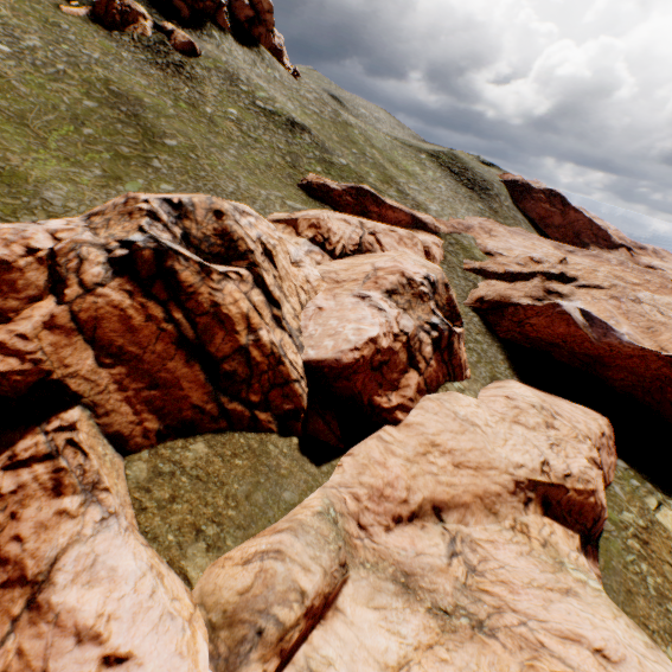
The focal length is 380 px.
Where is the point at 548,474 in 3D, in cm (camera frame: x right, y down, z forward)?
(1180, 766, 2141)

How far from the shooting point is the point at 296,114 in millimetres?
52199

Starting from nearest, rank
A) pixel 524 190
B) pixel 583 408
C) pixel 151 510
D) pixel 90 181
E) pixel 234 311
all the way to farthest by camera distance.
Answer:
pixel 151 510
pixel 234 311
pixel 90 181
pixel 583 408
pixel 524 190

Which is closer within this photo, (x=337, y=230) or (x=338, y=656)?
(x=338, y=656)

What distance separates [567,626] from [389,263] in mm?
21332

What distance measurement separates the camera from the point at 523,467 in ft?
70.2

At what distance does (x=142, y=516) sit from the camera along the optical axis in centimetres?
1444

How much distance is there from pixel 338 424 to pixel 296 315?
684 centimetres

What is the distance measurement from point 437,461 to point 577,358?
2463cm

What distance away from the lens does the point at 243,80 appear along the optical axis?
49191 mm

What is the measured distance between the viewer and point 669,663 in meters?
14.4

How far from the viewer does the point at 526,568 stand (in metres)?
17.0

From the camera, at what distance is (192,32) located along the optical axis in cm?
4915

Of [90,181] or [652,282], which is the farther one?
[652,282]

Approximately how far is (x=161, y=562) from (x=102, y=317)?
30.8ft

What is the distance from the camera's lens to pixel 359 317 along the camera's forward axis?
22.5 m

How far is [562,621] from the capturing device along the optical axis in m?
14.2

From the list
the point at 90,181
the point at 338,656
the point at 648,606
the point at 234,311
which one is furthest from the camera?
the point at 90,181

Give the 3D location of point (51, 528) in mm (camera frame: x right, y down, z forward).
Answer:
(-9026, 6066, 12219)

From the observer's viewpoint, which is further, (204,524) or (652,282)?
(652,282)

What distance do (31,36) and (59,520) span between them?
147ft

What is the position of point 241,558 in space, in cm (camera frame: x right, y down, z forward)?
(-345, 807, 1407)

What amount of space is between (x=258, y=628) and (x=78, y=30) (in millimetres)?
55960
